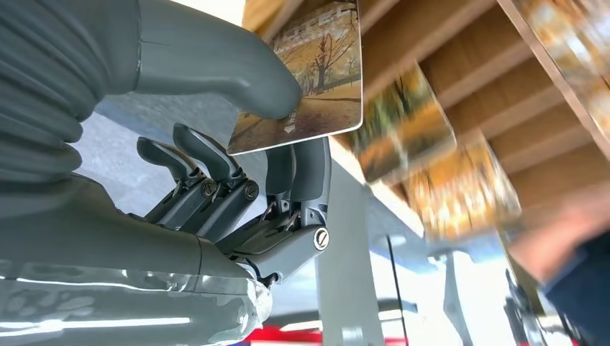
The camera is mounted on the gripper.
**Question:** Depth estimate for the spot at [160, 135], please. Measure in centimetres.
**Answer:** 128.9 centimetres.

